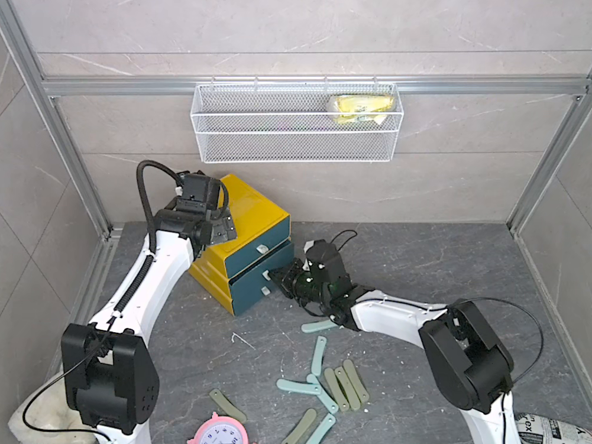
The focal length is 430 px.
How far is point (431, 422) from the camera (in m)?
0.879
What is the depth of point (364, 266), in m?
1.143
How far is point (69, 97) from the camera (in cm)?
96.9
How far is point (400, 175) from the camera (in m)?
1.139
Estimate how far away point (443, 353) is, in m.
0.568
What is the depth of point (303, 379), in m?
0.933
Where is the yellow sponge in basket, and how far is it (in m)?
(350, 109), 0.865 m
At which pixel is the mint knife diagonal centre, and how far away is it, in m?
(327, 403), 0.897 m
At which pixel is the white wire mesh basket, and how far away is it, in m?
(327, 122), 0.912 m
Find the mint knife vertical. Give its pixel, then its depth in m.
(317, 359), 0.963 m
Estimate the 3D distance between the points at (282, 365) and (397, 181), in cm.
57.3
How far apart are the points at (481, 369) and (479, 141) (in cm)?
69.0
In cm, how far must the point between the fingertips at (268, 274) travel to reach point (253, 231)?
12.0
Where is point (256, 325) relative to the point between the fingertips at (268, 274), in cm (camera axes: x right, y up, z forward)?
-2.9, -12.3, 4.1
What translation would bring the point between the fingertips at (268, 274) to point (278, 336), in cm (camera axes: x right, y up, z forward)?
2.4, -14.6, 2.5
